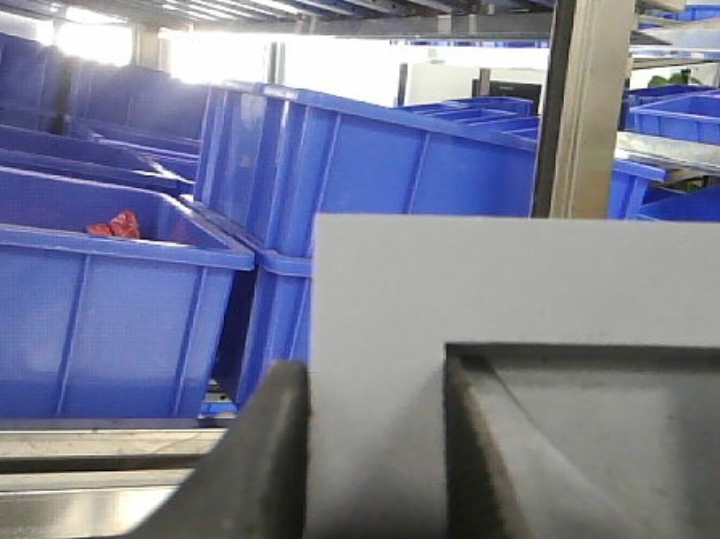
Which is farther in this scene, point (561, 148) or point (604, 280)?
point (561, 148)

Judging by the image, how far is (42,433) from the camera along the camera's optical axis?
2.082 feet

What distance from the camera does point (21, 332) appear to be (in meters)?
0.67

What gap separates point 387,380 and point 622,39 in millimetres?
707

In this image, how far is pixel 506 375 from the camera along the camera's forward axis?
0.438 feet

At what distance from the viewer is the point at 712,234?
125mm

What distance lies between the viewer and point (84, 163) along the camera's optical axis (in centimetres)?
114.2

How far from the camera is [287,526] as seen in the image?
0.330 ft

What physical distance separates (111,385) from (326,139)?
0.29m

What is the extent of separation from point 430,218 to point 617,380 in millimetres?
37

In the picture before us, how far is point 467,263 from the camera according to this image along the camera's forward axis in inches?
4.63

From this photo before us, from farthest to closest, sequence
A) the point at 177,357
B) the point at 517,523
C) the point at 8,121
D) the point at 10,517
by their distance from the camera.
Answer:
the point at 8,121
the point at 177,357
the point at 10,517
the point at 517,523

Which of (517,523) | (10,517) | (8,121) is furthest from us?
(8,121)

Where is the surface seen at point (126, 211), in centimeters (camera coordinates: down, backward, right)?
(-7.3, -99.7, -29.1)

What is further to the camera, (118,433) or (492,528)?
(118,433)

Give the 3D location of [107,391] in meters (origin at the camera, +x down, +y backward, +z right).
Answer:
(0.107, -0.716, -0.221)

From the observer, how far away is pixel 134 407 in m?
0.73

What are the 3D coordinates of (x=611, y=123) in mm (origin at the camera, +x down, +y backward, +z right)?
(-140, -753, 240)

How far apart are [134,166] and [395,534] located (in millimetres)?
1175

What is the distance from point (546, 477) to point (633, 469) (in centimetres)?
3.8

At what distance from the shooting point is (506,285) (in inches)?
4.58

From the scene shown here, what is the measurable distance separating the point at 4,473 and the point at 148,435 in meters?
0.11

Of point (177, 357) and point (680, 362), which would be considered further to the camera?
point (177, 357)
